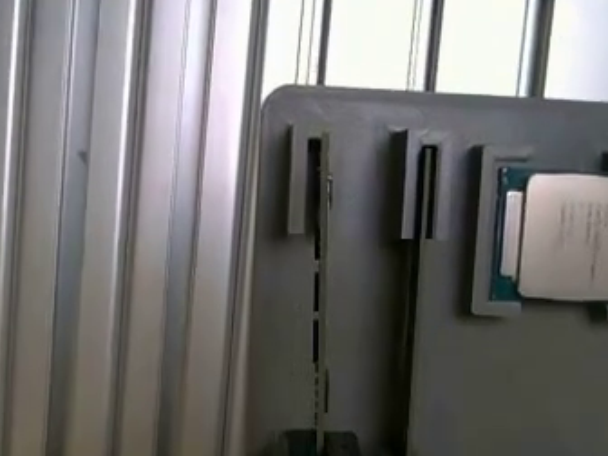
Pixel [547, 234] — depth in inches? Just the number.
9.5
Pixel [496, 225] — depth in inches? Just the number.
9.5
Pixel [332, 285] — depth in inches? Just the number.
9.8
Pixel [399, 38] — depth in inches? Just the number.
10.0
